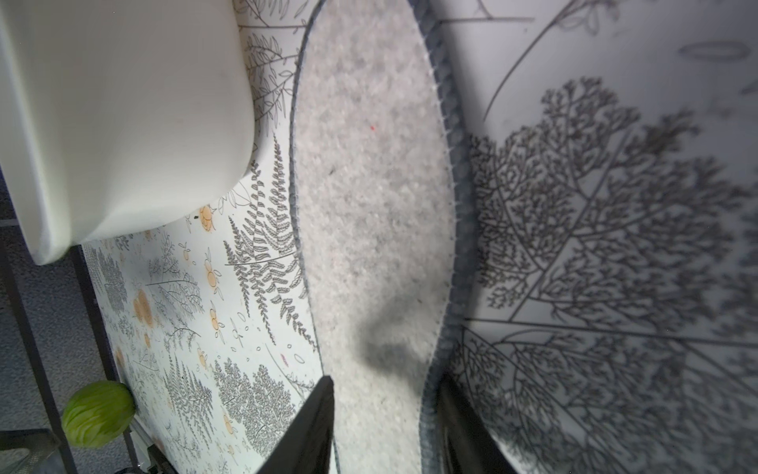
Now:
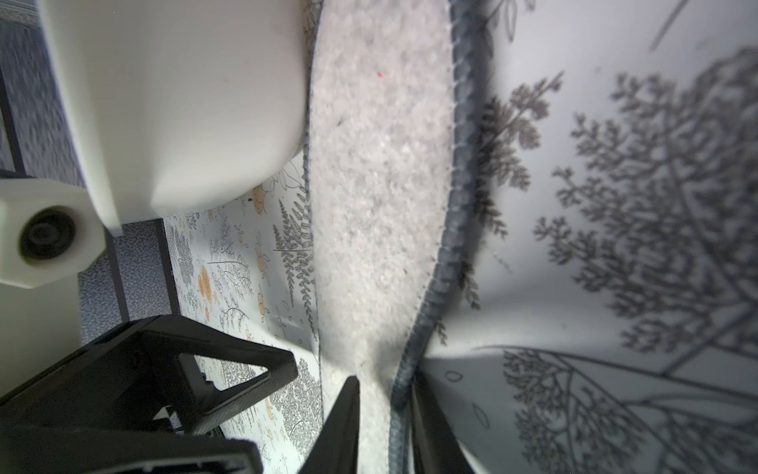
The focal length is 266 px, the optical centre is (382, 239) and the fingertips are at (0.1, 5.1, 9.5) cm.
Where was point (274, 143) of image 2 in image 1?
[226, 171]
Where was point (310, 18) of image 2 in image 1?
[251, 58]
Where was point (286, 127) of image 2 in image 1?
[237, 156]
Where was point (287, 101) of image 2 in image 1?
[237, 135]
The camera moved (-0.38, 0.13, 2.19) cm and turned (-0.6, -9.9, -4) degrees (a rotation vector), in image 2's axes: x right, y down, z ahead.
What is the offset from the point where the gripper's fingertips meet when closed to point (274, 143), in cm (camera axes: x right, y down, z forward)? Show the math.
Match in image 1: (226, 171)
Lens distortion: small, but non-square pixels can throw off triangulation
Estimated depth ≈ 10.4 cm
Right of the camera ≈ -4.2 cm
Down from the camera ≈ -3.5 cm
From the fingertips = (right, down, depth) - fingertips = (-4.2, -3.5, 10.4) - (0.1, 5.1, 9.5) = (-4.3, -8.6, 0.9) cm
Between the fingers? no
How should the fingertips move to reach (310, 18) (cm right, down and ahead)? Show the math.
Match in image 1: (251, 58)
Lens distortion: small
Without the rotation = (251, 58) rotated by (0.6, 9.9, 4) degrees = (315, 59)
Shift in y = 59 - 18 = 41 px
Pixels from centre = 59 - 239 = -180 px
Depth = (focal length × move down - pixels from centre × move ahead) / shift = (266 × 0.13 - (-180) × 2.19) / 41 = (34.58 - (-394.2)) / 41 = 428.78 / 41 = 10.5 cm
Right of the camera ≈ -2.9 cm
Down from the camera ≈ -8.2 cm
From the fingertips = (right, down, depth) - fingertips = (-2.9, -8.2, 10.5) - (0.1, 5.1, 9.5) = (-3.0, -13.3, 1.0) cm
Between the fingers? no
